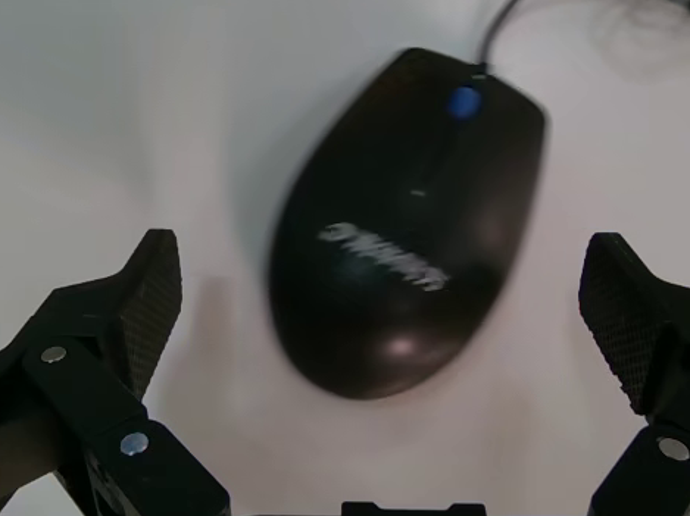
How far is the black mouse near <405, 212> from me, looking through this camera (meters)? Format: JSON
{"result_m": 0.163}
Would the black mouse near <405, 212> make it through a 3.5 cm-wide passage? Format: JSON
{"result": false}
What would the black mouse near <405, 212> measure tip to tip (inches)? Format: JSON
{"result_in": 3.9}
